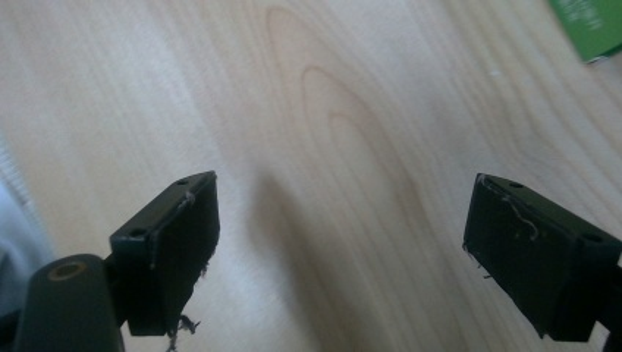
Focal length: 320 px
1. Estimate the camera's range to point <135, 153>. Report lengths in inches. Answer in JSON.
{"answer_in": 5.1}
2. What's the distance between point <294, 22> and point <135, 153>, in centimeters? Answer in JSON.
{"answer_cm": 8.3}
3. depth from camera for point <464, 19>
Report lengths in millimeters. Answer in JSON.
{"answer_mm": 124}
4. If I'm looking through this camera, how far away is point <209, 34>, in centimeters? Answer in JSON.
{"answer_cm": 13.1}
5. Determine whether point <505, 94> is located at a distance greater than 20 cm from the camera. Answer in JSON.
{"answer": false}
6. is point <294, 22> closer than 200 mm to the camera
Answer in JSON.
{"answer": true}
